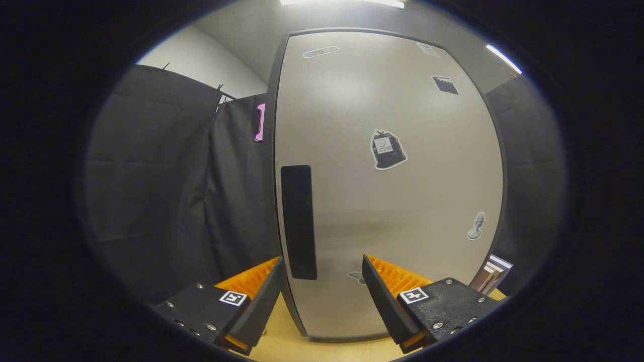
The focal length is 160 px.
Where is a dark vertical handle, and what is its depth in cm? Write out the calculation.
Location: (294, 196)
Edge pixels: (283, 223), (313, 222)
Apparent size = sqrt((313 - 283)^2 + (223 - 222)^2) = 30 px
True size: about 3.4 cm
Depth = focal length * true size / apparent size = 160 * 3.4 / 30 = 18.1 cm
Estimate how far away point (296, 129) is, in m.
0.184
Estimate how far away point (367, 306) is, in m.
0.178
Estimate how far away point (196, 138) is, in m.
0.712
